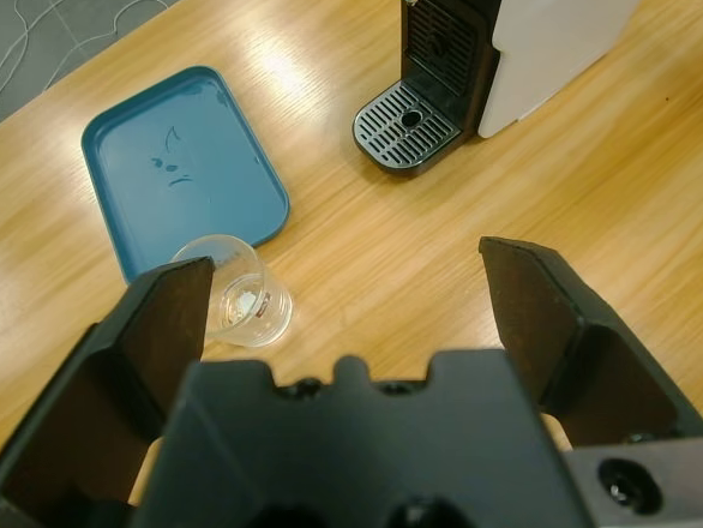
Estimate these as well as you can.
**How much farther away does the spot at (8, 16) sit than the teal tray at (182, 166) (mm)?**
1447

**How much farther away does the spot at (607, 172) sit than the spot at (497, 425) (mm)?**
275

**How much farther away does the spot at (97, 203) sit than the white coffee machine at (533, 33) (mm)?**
120

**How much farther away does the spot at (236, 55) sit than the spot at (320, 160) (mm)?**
62

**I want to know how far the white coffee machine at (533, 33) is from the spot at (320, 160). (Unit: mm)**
198

